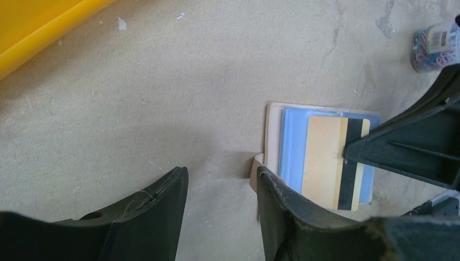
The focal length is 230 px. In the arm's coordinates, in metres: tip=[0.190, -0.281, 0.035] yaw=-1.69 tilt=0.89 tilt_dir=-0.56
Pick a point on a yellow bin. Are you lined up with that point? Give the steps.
Yellow bin: pixel (36, 20)
Going straight down, the gripper lands at: (205, 165)
Error right in the picture ≈ -0.088 m
Error up in the picture ≈ 0.072 m
Picture right, in the arm's axes = (cos(yaw), sin(yaw)) = (cos(-1.69), sin(-1.69)) = (-0.119, -0.993)
Picture up, in the arm's axes = (-sin(yaw), cos(yaw)) = (0.993, -0.119)
Move = error right × picture right + error up × picture up = -0.088 × (-0.119, -0.993) + 0.072 × (0.993, -0.119) = (0.082, 0.079) m
Goal = tip + move = (0.190, -0.281) + (0.082, 0.079) = (0.272, -0.202) m
Length of the move = √(0.082² + 0.079²) = 0.114 m
Lined up (within 0.02 m)? 0.114 ≥ 0.02, so no
